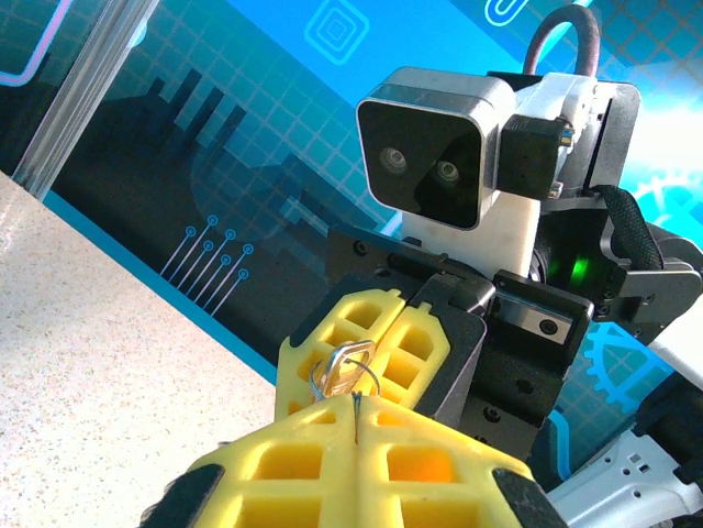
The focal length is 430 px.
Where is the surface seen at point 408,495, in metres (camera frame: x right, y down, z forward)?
(0.008, 0.032, 0.058)

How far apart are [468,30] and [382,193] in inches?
21.82

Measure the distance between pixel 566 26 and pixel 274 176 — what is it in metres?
0.46

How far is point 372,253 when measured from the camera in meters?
0.17

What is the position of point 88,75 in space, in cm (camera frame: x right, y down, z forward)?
(-39.5, -28.2, 63.6)

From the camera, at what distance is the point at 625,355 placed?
2.215 ft

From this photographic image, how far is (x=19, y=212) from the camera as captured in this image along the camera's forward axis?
597mm

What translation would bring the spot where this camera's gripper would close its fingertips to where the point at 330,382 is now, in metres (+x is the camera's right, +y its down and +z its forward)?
(-0.007, -0.002, 0.024)

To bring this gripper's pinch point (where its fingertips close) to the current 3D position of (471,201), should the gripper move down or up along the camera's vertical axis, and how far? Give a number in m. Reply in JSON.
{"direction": "up", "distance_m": 0.053}

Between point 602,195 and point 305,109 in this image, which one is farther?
point 305,109

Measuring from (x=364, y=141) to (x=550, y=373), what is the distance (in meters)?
0.10

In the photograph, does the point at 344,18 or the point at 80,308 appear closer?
the point at 80,308

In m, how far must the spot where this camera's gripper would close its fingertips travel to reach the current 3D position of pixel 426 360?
0.04

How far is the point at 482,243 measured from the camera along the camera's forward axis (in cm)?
15.8

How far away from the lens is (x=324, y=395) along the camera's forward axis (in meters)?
0.11

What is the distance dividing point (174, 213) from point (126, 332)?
0.23m

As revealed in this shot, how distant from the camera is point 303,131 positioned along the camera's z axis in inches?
25.55

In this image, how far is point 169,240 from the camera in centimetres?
71.0

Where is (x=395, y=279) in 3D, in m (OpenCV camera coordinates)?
(0.016, 0.006, 0.152)

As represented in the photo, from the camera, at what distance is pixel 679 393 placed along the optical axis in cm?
38.9

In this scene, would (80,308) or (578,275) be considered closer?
(578,275)

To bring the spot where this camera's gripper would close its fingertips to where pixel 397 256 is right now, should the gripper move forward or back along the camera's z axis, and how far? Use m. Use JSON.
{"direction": "forward", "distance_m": 0.069}

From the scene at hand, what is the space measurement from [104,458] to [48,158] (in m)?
0.51

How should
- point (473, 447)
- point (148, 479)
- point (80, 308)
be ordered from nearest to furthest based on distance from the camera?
1. point (473, 447)
2. point (148, 479)
3. point (80, 308)

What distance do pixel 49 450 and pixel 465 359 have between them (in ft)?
1.36

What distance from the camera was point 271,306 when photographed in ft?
2.35

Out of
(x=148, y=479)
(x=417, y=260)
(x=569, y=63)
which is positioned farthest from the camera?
(x=569, y=63)
